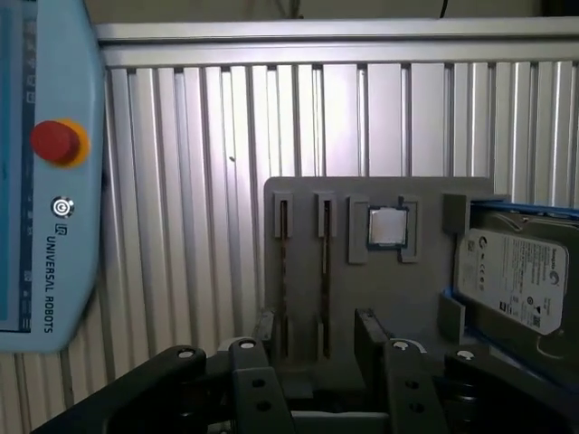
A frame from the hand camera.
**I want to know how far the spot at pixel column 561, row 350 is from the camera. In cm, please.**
roughly 20.9 cm

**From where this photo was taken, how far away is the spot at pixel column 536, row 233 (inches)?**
roughly 8.9 in

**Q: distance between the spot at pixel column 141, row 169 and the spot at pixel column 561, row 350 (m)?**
roughly 0.331 m

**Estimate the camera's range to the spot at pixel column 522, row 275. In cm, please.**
roughly 23.9 cm

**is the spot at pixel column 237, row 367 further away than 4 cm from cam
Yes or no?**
yes

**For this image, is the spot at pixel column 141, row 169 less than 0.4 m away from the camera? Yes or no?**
yes

